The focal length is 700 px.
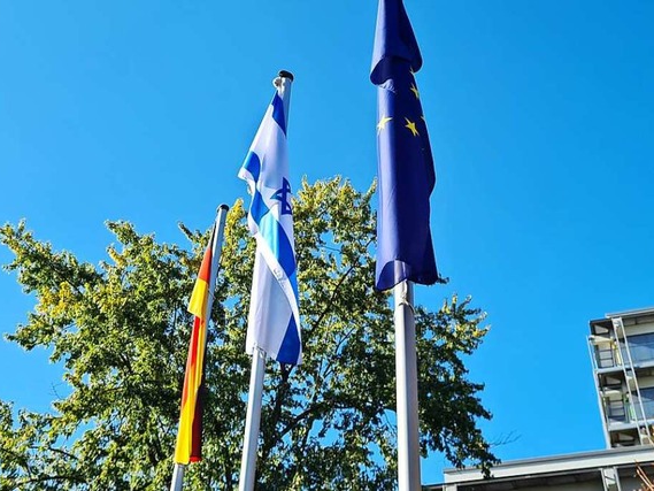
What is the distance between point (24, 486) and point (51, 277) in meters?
6.02

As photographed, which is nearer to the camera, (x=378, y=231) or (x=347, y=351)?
(x=378, y=231)

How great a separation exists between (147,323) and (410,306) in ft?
46.0

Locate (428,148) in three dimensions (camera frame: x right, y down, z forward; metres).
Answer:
(1.15, -1.10, 8.01)

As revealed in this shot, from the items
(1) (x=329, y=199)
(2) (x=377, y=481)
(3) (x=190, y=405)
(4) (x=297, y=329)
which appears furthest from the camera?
(1) (x=329, y=199)

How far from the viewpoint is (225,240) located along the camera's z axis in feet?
72.2

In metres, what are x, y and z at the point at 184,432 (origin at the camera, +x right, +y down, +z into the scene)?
(-2.13, 2.81, 10.62)

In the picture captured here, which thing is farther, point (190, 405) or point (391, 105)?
point (190, 405)

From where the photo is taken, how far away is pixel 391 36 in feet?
27.3

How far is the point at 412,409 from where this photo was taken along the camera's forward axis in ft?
19.6

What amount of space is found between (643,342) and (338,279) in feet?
119

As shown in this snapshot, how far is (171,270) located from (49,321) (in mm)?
3655

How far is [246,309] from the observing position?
827 inches

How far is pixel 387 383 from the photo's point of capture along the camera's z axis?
1968 cm

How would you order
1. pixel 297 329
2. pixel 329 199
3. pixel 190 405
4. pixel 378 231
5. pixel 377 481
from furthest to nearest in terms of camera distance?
pixel 329 199 → pixel 377 481 → pixel 190 405 → pixel 297 329 → pixel 378 231

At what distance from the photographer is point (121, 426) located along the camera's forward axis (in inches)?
742

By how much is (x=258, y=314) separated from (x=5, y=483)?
1187cm

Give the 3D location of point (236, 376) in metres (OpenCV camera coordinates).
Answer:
(-2.40, 3.47, 18.72)

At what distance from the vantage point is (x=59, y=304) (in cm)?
1963

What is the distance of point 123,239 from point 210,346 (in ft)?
16.5

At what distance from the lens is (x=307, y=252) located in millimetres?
22130

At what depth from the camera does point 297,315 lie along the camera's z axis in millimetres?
9012
